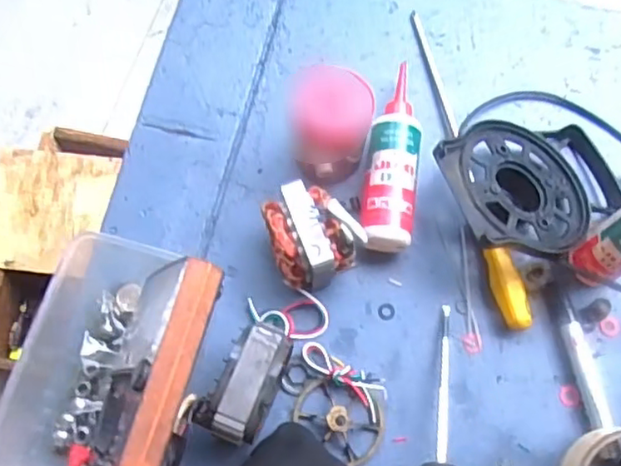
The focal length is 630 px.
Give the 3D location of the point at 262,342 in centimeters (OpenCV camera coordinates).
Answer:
(-3.2, 7.2, 41.7)

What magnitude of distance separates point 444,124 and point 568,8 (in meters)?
0.181

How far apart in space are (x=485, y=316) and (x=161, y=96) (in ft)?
1.101

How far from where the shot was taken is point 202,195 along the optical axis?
536 millimetres

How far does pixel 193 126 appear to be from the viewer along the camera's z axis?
552mm

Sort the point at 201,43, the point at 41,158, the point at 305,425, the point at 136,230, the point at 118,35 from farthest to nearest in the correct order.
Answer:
the point at 118,35, the point at 41,158, the point at 201,43, the point at 136,230, the point at 305,425

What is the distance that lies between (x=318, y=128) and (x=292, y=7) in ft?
0.643

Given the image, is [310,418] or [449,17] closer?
[310,418]

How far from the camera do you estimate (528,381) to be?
1.607ft

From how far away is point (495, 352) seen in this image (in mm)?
496

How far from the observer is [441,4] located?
59.3cm

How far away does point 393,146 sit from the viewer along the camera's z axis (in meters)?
0.512

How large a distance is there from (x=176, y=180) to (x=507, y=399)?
0.322 m

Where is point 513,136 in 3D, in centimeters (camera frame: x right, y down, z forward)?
(17.0, -8.1, 52.9)

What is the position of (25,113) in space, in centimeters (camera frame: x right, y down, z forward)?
(-57.9, -24.2, 128.2)

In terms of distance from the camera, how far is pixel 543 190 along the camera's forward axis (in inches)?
20.24

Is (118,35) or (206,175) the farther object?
(118,35)

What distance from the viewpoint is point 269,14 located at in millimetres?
590

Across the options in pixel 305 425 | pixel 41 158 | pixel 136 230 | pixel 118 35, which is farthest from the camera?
pixel 118 35

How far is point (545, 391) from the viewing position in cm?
48.8

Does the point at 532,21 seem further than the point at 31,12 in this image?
No

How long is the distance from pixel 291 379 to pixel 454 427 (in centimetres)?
12.9

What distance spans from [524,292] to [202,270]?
0.812 feet
